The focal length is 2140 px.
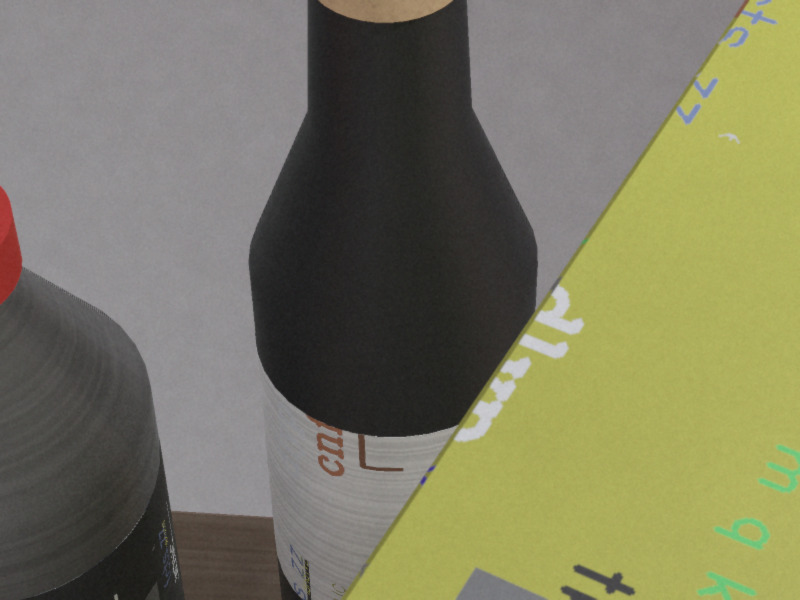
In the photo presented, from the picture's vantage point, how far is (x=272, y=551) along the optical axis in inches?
22.09

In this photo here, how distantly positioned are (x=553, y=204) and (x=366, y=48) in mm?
1380

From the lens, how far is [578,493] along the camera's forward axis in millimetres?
216

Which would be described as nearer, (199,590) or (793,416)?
(793,416)

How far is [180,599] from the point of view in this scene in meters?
0.48

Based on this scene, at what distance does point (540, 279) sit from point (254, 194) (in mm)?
252

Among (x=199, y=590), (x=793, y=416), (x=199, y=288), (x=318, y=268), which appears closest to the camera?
(x=793, y=416)

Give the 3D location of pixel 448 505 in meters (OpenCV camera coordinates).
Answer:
(0.005, 0.021, 0.215)

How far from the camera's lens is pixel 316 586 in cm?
49.2

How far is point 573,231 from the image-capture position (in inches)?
68.29

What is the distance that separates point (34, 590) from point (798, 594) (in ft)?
0.80

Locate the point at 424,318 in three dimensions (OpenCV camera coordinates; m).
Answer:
(0.005, 0.004, 0.418)

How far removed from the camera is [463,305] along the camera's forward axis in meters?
0.42

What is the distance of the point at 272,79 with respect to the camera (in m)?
1.86

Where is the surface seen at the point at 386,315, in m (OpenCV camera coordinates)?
(-0.003, 0.003, 0.417)

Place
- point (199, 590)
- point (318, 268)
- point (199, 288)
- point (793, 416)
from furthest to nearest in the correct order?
1. point (199, 288)
2. point (199, 590)
3. point (318, 268)
4. point (793, 416)

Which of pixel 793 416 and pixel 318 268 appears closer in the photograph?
pixel 793 416

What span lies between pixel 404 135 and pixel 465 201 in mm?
23

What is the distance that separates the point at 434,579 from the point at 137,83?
5.514 ft

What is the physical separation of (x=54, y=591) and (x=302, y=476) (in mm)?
64

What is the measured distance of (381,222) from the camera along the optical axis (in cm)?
40.8

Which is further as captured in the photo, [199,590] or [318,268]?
[199,590]

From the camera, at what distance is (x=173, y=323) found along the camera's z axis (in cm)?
167.4
